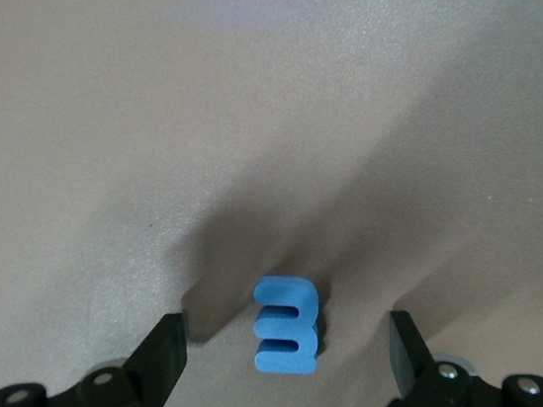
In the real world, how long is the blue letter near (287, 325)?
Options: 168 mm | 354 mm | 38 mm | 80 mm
38 mm
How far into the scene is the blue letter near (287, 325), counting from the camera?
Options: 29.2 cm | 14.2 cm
14.2 cm
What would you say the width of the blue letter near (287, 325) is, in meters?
0.024 m.
